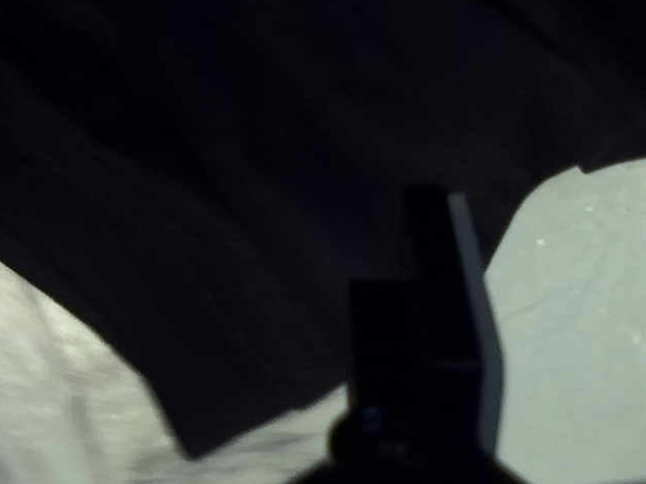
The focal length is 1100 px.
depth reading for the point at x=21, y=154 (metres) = 0.225
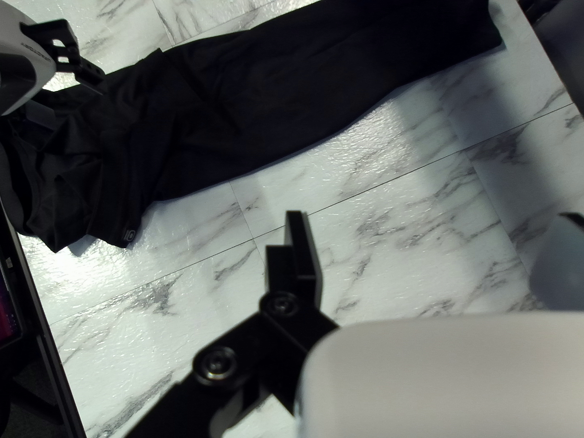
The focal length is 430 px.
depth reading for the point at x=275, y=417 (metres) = 0.551
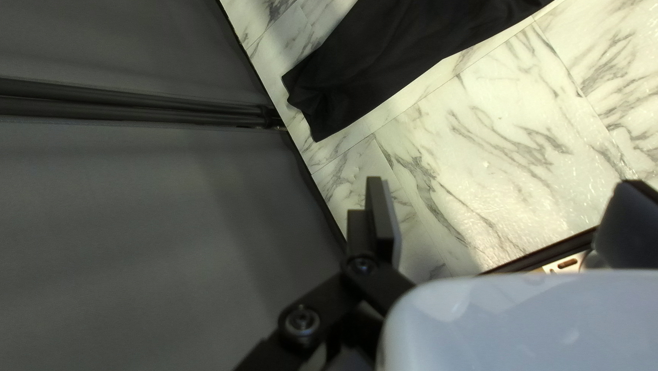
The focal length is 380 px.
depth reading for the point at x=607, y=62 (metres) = 0.532
